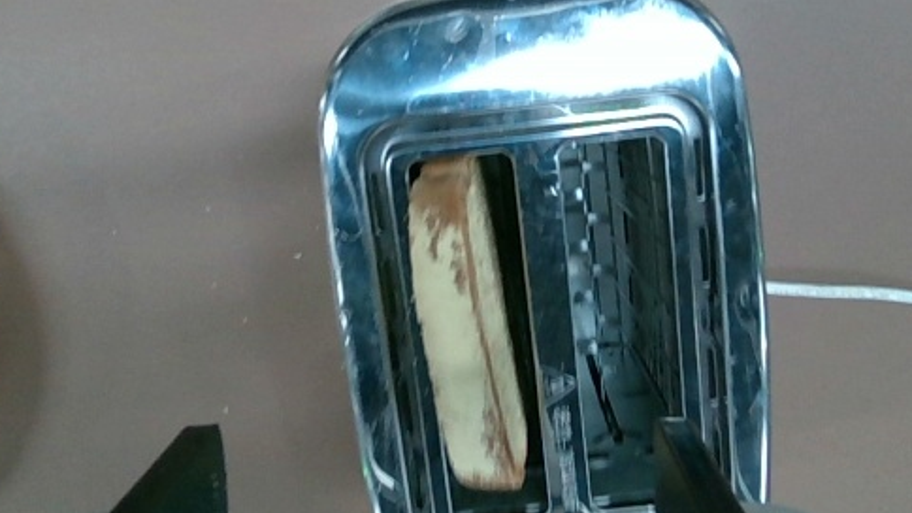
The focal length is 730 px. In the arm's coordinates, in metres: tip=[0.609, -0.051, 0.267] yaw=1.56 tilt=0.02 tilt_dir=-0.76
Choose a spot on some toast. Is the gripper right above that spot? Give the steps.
Toast: at (470, 319)
Spot straight below the gripper: (452, 350)
Error right in the image ≈ 0.006 m
Error up in the image ≈ 0.010 m
Image right, in the arm's axes = (cos(yaw), sin(yaw)) = (cos(1.56), sin(1.56)) = (0.011, 1.000)
Image up, in the arm's axes = (-sin(yaw), cos(yaw)) = (-1.000, 0.011)
Move = error right * image right + error up * image up = 0.006 * (0.011, 1.000) + 0.010 * (-1.000, 0.011) = (-0.010, 0.006) m
Goal = tip + move = (0.609, -0.051) + (-0.010, 0.006) = (0.599, -0.045) m
Length of the move = sqrt((-0.010)^2 + 0.006^2) = 0.012 m
Lined up (within 0.02 m)? 0.012 < 0.02, so yes
